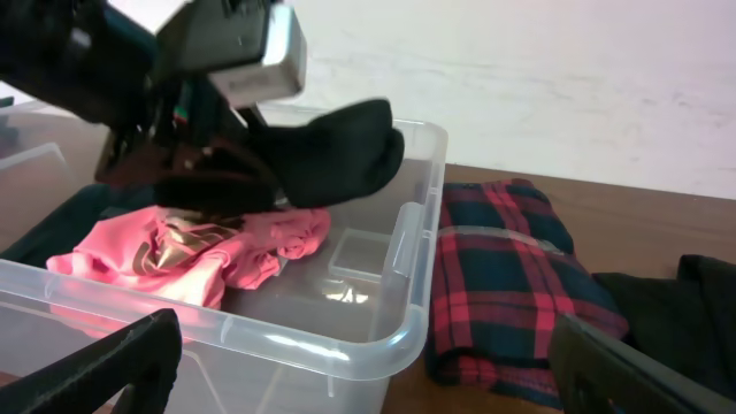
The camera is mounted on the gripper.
Which side of the image, right or left, is nearer to the black garment located at column 679, row 311? right
Want the plaid garment located at column 512, row 281 closer to the image centre? Push it from which side, left or right? right
